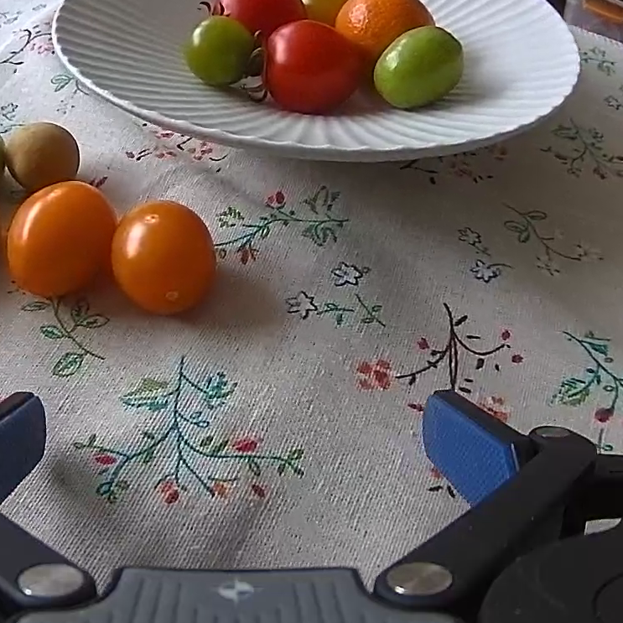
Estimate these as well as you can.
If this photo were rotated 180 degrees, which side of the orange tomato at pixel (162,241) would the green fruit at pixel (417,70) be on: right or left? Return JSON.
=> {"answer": "left"}
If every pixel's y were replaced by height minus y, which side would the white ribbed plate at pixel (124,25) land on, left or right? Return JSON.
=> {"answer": "left"}
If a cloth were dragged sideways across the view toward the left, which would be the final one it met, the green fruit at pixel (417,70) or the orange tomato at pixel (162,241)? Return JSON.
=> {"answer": "the orange tomato"}
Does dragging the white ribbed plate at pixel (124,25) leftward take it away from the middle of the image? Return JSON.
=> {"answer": "yes"}
